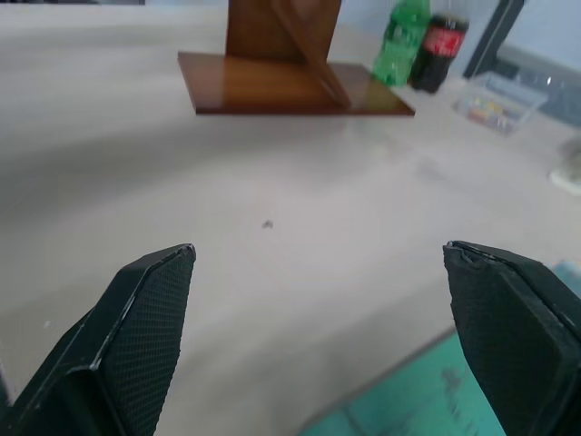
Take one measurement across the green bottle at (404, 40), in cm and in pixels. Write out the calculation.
Actual size ≈ 5.4 cm
Edges: (384, 34), (419, 46)
Size in pixels = sqrt((419 - 384)^2 + (46 - 34)^2) = 37 px
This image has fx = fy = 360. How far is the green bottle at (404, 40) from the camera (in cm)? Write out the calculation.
Distance = focal length * actual size / size in pixels = 360 * 5.4 / 37 = 52.5 cm
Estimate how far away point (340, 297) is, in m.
0.237
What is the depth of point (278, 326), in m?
0.212
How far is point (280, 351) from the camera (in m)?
0.199
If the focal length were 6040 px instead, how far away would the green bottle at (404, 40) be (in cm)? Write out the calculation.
Distance = focal length * actual size / size in pixels = 6040 * 5.4 / 37 = 881.5 cm
